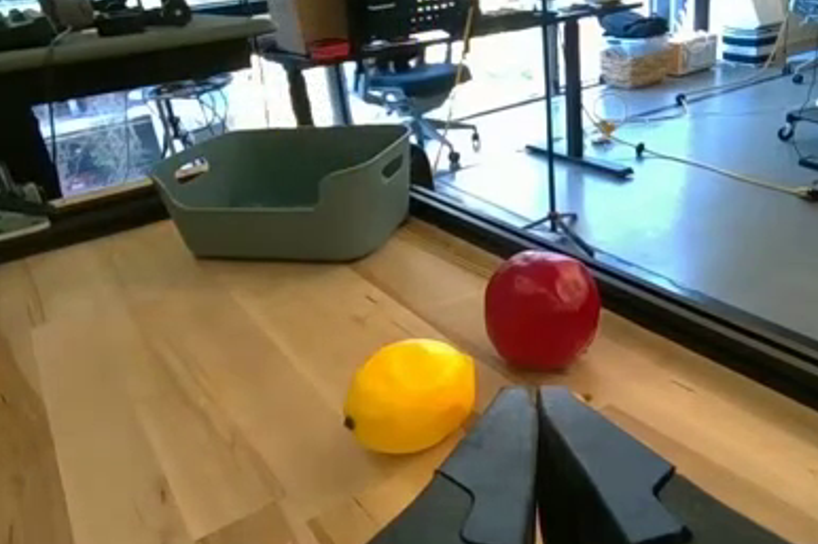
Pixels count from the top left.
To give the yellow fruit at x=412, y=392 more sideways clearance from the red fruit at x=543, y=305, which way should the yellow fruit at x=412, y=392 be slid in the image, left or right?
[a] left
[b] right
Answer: [a] left
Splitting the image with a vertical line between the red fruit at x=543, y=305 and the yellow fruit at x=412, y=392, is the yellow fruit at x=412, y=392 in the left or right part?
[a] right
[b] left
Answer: [b] left
